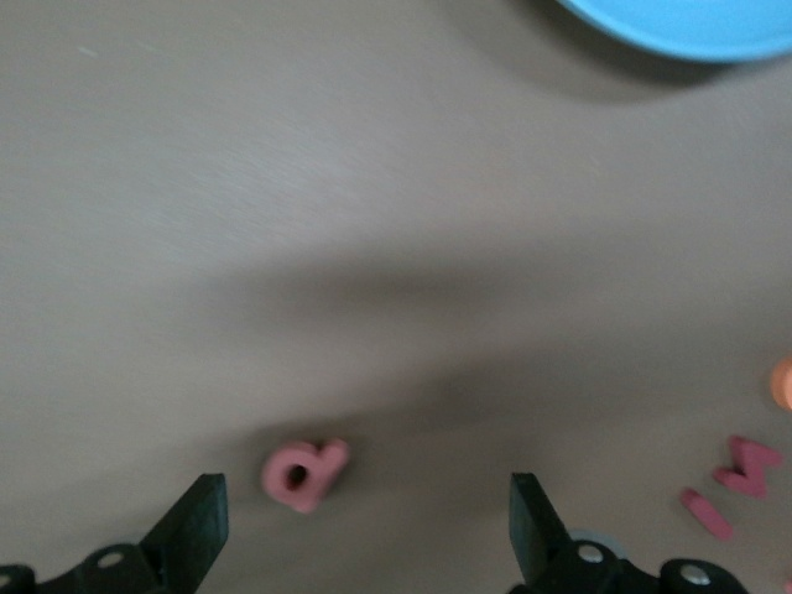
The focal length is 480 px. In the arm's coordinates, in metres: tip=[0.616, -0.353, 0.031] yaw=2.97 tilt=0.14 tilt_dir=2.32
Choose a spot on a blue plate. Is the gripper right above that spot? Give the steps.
Blue plate: pixel (691, 30)
Spot straight below the gripper: (365, 433)
Error right in the picture: about 0.133 m
Error up in the picture: about 0.160 m
Picture right, in the arm's axes = (cos(yaw), sin(yaw)) = (cos(2.97), sin(2.97)) = (-0.985, 0.171)
Picture up, in the arm's axes = (-sin(yaw), cos(yaw)) = (-0.171, -0.985)
Move = error right * picture right + error up * picture up = 0.133 * (-0.985, 0.171) + 0.160 * (-0.171, -0.985) = (-0.158, -0.135) m
Goal = tip + move = (0.616, -0.353) + (-0.158, -0.135) = (0.458, -0.488) m
Distance to move = sqrt((-0.158)^2 + (-0.135)^2) = 0.208 m
Lined up (within 0.02 m)? 0.208 >= 0.02, so no
